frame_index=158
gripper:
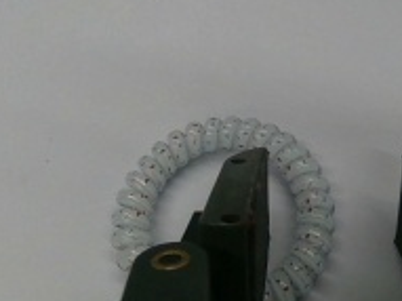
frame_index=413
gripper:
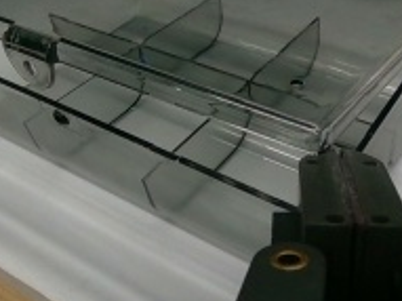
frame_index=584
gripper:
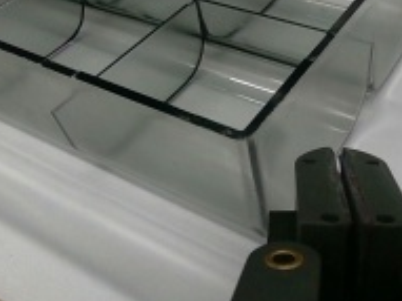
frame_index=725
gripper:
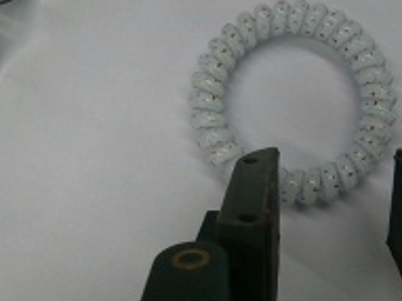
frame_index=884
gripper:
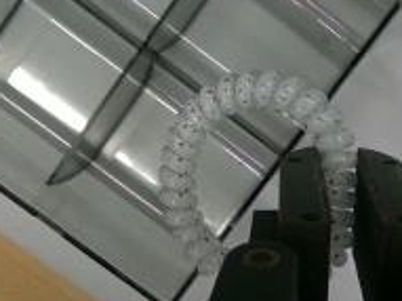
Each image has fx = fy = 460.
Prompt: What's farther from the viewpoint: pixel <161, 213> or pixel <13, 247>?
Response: pixel <13, 247>

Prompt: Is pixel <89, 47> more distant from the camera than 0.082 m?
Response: yes

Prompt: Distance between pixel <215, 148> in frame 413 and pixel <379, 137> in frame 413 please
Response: 0.08 m

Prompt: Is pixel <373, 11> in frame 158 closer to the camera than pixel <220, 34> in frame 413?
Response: yes

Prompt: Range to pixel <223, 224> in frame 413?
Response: 0.14 m

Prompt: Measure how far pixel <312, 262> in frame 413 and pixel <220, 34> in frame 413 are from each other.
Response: 0.21 m

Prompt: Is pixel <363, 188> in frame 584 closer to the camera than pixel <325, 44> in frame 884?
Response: yes

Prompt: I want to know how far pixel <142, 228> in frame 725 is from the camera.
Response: 0.12 m

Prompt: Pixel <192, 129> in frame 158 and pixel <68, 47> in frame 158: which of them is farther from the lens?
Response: pixel <68, 47> in frame 158

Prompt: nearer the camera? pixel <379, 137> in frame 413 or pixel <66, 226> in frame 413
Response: pixel <379, 137> in frame 413

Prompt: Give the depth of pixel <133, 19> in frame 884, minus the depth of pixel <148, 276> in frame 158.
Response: 0.12 m

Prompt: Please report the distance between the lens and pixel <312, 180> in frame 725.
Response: 0.11 m

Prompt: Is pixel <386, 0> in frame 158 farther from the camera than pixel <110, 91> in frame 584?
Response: yes

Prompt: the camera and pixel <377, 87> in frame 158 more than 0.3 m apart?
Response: no

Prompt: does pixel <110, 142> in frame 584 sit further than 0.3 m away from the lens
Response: no

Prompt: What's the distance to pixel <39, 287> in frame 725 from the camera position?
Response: 0.13 m

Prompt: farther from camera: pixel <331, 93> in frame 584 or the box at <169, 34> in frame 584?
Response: the box at <169, 34> in frame 584

